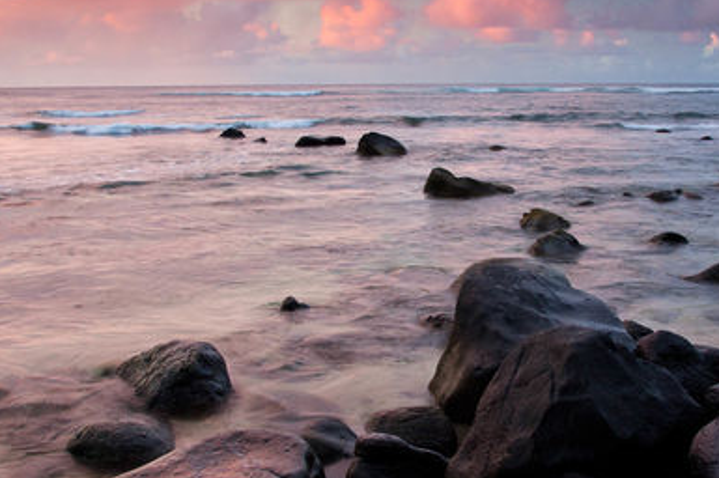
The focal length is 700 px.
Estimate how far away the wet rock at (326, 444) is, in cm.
351.6
